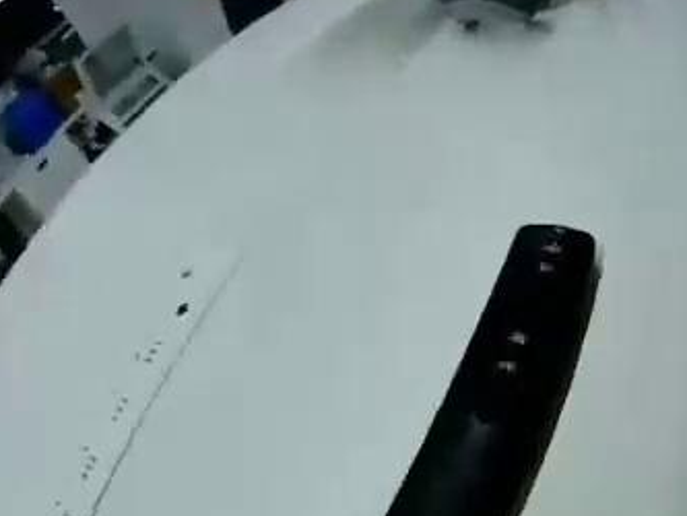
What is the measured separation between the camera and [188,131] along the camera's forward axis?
1.813 ft

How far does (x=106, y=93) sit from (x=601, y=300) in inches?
95.72

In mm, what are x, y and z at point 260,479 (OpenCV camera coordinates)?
(-39, 98, 176)

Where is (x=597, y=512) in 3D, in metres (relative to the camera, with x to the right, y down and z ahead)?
(0.088, 0.084, 0.112)

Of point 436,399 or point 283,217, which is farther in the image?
point 283,217

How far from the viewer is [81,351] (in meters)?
0.32

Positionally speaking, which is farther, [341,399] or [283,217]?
[283,217]

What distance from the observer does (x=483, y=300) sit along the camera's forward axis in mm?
191

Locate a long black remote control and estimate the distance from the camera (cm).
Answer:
[492, 411], 14.0 cm

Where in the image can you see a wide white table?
[302,250]

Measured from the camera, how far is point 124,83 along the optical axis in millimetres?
2058

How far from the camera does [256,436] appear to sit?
19.3 centimetres

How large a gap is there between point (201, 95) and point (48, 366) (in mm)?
490

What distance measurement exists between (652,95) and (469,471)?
0.936 ft

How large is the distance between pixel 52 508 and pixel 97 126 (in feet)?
7.69

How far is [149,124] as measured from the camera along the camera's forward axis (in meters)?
0.71

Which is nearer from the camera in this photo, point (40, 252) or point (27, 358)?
point (27, 358)

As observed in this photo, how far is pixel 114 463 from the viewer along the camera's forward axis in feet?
0.73

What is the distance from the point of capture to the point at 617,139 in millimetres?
224
